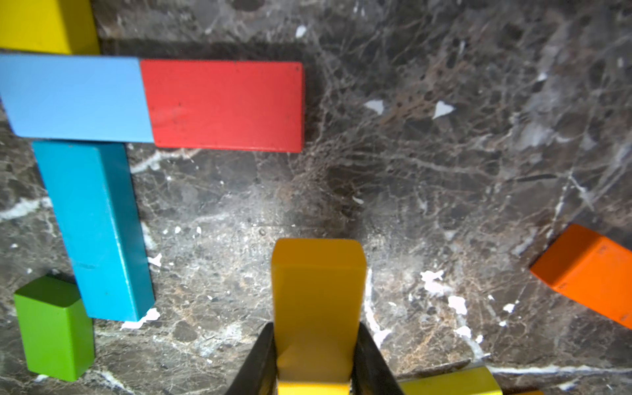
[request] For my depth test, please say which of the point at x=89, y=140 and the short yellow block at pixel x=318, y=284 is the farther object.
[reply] The point at x=89, y=140, I'd say.
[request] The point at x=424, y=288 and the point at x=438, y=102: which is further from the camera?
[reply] Farther: the point at x=424, y=288
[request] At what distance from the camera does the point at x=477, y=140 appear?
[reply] Somewhere near 97 millimeters.
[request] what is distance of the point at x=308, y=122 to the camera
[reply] Looks like 98 millimeters.
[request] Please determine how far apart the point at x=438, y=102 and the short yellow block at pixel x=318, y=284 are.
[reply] Close to 85 millimeters.
